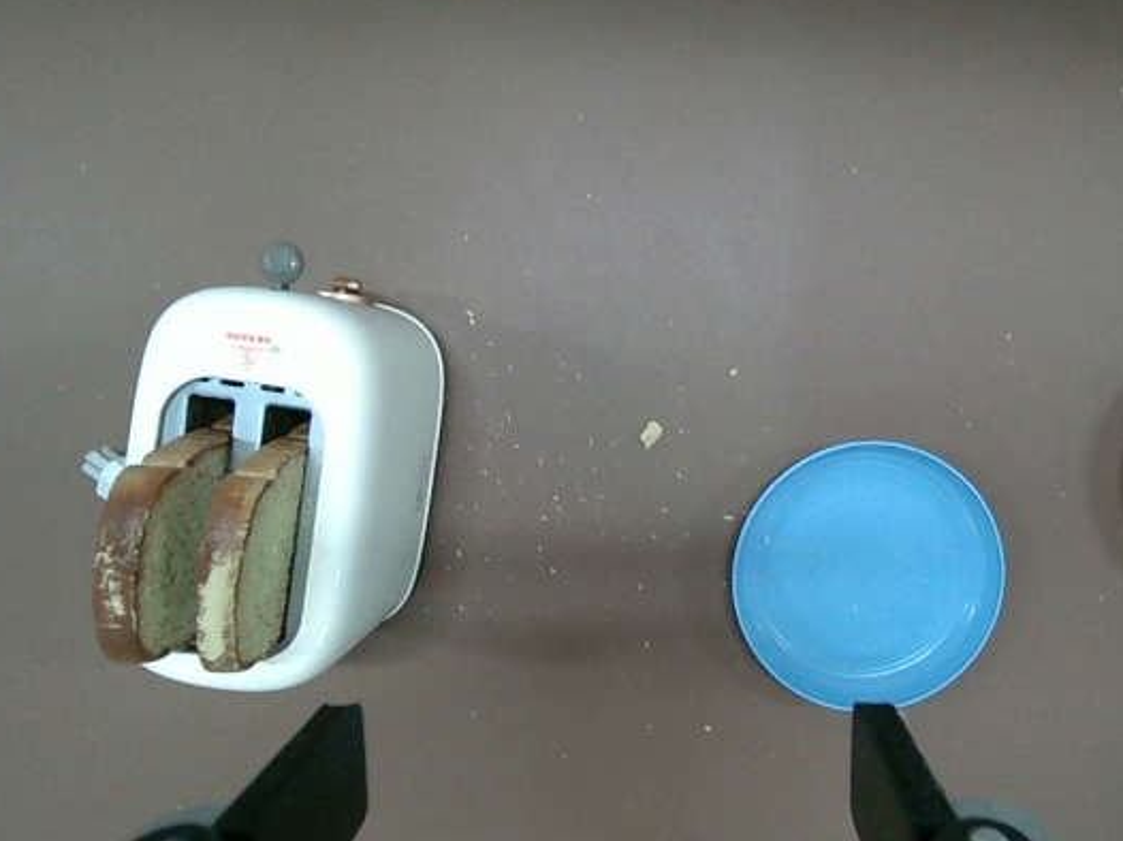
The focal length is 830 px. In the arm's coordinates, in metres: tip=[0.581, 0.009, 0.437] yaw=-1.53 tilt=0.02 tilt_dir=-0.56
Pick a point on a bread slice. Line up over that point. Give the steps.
Bread slice: at (154, 515)
Where the gripper would land: (644, 447)
Offset right in the image ≈ -0.225 m
Offset up in the image ≈ 0.001 m
Image right, in the arm's axes = (cos(yaw), sin(yaw)) = (cos(-1.53), sin(-1.53)) = (0.041, -0.999)
Image up, in the arm's axes = (-sin(yaw), cos(yaw)) = (0.999, 0.041)
Move = offset right × image right + offset up × image up = -0.225 × (0.041, -0.999) + 0.001 × (0.999, 0.041) = (-0.008, 0.225) m
Target = tip + move = (0.581, 0.009) + (-0.008, 0.225) = (0.573, 0.234) m
Distance to move = √((-0.008)² + 0.225²) = 0.225 m
Lined up already (within 0.02 m)? 0.225 ≥ 0.02, so no
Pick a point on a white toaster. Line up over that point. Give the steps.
White toaster: at (274, 357)
Where the gripper would land: (644, 447)
Offset right in the image ≈ -0.192 m
Offset up in the image ≈ 0.073 m
Image right, in the arm's axes = (cos(yaw), sin(yaw)) = (cos(-1.53), sin(-1.53)) = (0.041, -0.999)
Image up, in the arm's axes = (-sin(yaw), cos(yaw)) = (0.999, 0.041)
Move = offset right × image right + offset up × image up = -0.192 × (0.041, -0.999) + 0.073 × (0.999, 0.041) = (0.065, 0.195) m
Target = tip + move = (0.581, 0.009) + (0.065, 0.195) = (0.646, 0.204) m
Distance to move = √(0.065² + 0.195²) = 0.206 m
Lined up already (within 0.02 m)? 0.206 ≥ 0.02, so no
